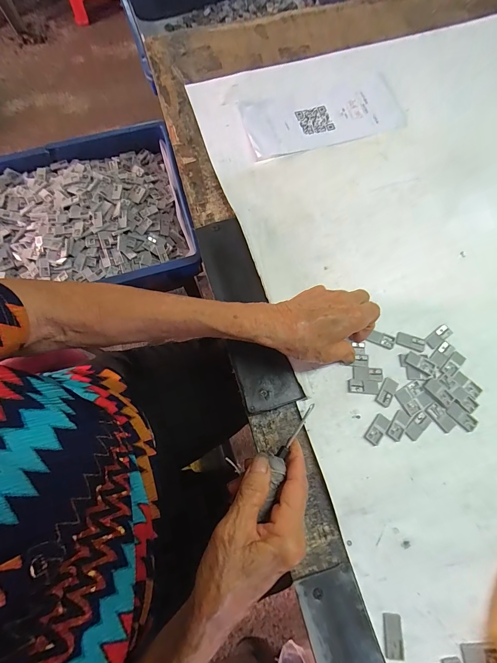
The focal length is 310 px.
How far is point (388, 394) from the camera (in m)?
0.300
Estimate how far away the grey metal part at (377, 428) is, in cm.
29.1
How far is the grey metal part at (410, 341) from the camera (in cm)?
32.1
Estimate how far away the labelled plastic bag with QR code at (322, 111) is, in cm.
40.3
